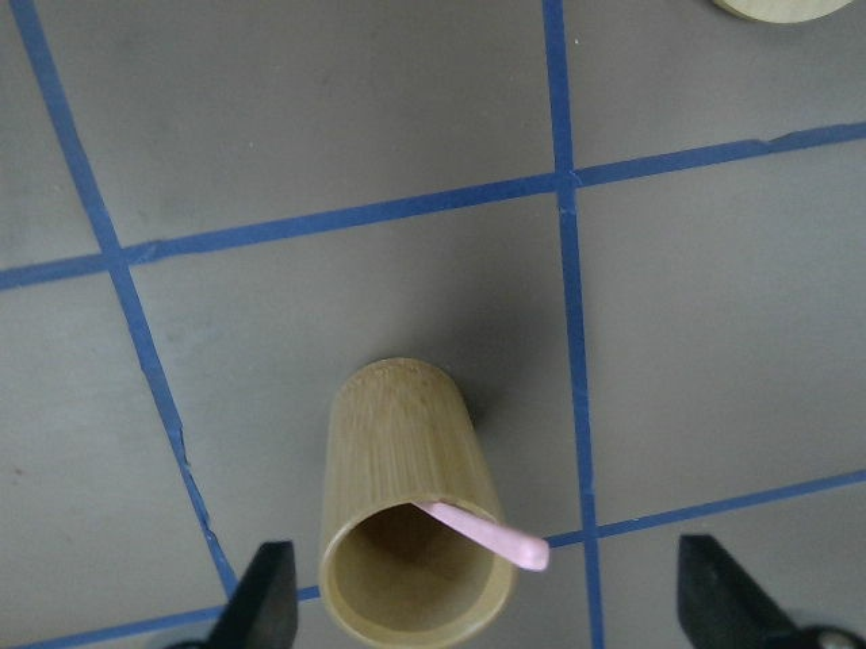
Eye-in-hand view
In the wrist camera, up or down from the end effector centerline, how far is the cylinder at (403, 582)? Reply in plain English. About 7.8 cm down.
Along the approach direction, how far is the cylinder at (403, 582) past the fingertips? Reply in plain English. Looks like 13.5 cm.
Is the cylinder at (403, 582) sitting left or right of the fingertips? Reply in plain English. My answer: left.
